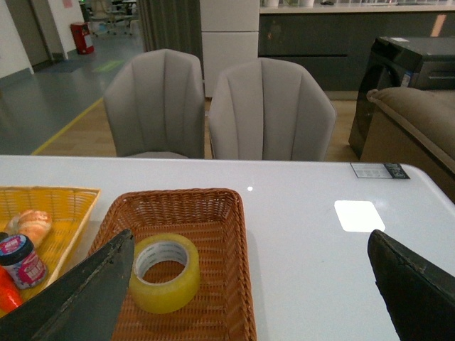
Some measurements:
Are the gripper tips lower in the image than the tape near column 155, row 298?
no

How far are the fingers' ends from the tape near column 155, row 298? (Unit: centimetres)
33.2

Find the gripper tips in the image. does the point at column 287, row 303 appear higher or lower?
lower

